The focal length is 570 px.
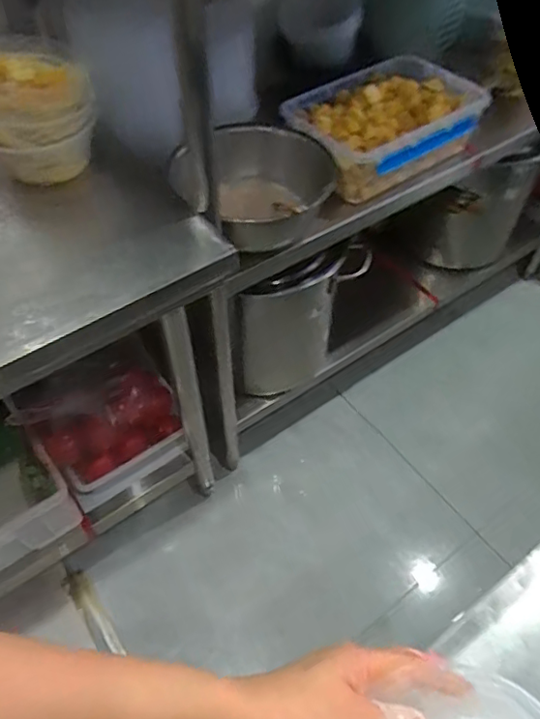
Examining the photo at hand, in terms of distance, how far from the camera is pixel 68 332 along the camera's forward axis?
0.675 metres

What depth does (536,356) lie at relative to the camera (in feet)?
6.798

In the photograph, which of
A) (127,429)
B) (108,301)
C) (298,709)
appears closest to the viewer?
(298,709)

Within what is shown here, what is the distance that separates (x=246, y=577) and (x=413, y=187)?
0.965 metres

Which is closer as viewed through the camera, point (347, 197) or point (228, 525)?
point (347, 197)

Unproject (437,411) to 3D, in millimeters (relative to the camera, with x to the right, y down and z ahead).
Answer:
(454, 140, 1544)

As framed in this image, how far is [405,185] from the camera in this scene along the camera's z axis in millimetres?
1112

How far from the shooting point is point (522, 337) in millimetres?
2060

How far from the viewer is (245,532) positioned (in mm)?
1410

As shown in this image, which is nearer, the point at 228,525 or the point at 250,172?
the point at 250,172

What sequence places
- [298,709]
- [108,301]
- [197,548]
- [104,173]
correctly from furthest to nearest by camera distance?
1. [197,548]
2. [104,173]
3. [108,301]
4. [298,709]

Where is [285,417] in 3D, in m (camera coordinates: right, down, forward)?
(0.041, 0.157, 1.551)

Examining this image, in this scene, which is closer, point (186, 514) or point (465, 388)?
point (186, 514)

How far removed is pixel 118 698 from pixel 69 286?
541mm

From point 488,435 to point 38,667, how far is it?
1.428 meters

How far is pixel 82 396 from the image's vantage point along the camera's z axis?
114.6 centimetres

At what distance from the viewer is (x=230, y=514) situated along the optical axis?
1.409 meters

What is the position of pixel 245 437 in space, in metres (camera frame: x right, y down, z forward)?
(-0.066, 0.208, 1.522)

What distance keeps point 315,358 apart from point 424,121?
0.534 m

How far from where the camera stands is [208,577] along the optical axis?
4.503 ft

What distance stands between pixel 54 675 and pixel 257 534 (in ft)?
3.776

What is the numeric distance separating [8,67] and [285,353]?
727 mm

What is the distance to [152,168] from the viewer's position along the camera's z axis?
1087 mm
